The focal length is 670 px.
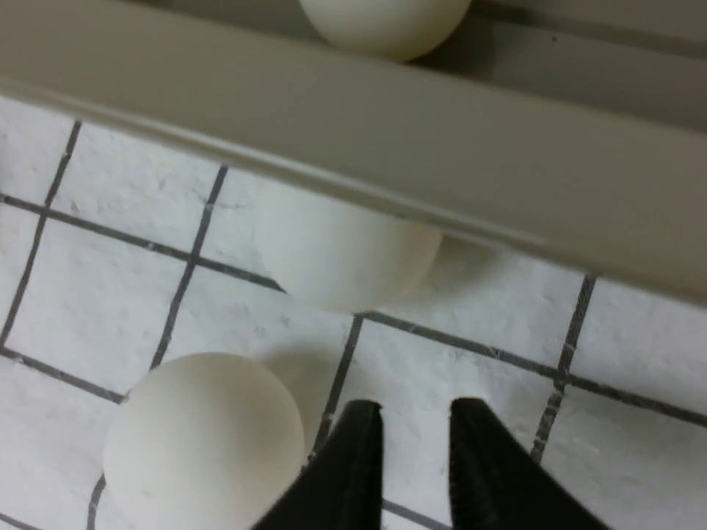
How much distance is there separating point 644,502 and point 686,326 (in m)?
0.037

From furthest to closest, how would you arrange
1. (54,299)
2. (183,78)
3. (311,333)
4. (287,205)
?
1. (54,299)
2. (311,333)
3. (287,205)
4. (183,78)

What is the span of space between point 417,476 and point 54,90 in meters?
0.108

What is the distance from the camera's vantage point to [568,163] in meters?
0.060

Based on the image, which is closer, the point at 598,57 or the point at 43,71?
the point at 43,71

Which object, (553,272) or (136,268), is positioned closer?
(553,272)

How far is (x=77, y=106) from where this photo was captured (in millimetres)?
78

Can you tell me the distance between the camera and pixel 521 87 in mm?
154

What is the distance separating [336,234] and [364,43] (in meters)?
0.043

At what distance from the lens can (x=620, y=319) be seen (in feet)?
0.463

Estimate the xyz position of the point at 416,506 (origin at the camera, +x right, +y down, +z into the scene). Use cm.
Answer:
(1.4, 5.4, 14.7)

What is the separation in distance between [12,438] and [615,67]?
17.7 cm

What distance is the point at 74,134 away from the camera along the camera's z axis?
7.66 inches

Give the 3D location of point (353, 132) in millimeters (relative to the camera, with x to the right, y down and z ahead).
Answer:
(0, -13, 67)

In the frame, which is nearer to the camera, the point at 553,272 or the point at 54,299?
the point at 553,272

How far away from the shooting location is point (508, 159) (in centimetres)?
6.2

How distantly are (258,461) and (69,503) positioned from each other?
7.2cm

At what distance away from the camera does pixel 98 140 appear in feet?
0.628

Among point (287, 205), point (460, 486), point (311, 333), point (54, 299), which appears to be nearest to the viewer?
point (460, 486)

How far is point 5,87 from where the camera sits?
0.271 feet

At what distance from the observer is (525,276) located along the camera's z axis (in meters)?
0.149

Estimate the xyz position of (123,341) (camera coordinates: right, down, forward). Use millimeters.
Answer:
(-60, 20, 178)

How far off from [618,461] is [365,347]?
6.0 centimetres
